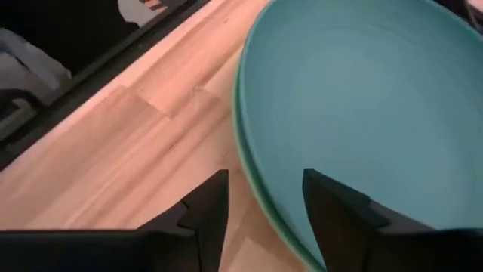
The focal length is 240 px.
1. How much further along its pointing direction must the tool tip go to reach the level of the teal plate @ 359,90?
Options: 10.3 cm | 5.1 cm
10.3 cm
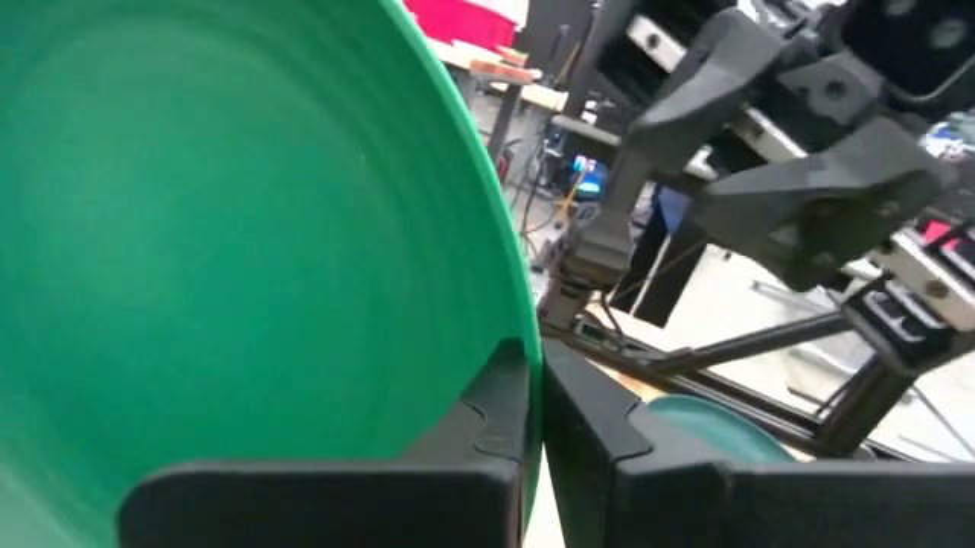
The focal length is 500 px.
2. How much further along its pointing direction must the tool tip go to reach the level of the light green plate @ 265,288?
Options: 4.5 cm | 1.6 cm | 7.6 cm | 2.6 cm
4.5 cm
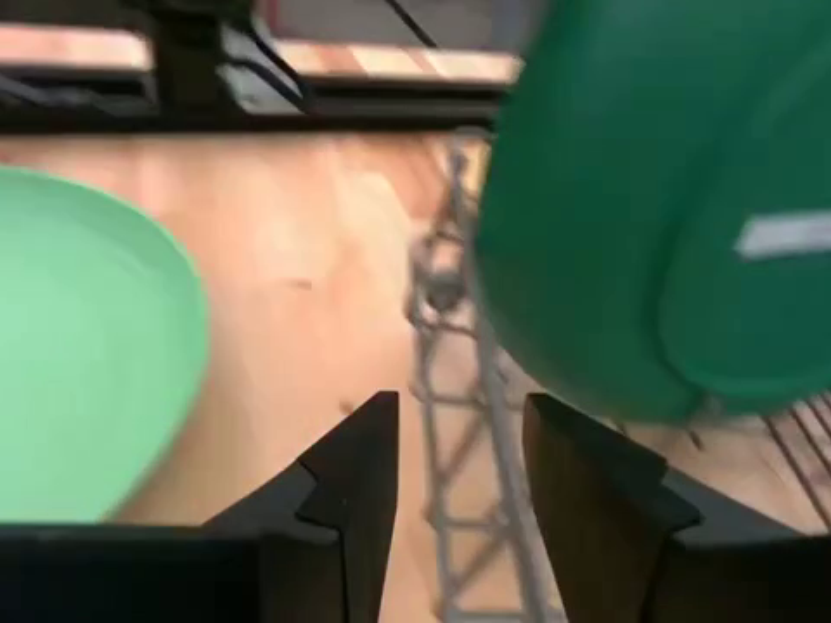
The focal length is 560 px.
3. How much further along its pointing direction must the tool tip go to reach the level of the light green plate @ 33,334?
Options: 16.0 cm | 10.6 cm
16.0 cm
